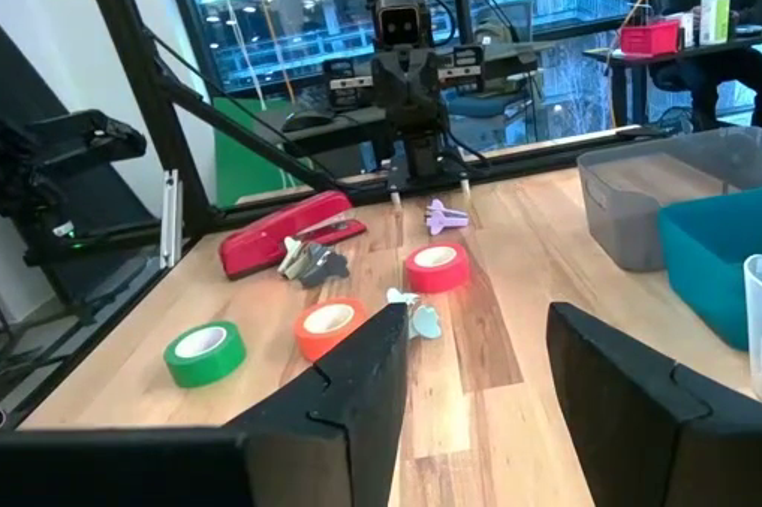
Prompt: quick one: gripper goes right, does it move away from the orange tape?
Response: yes

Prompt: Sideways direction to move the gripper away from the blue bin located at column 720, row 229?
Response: left

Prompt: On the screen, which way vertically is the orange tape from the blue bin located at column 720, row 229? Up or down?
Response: down

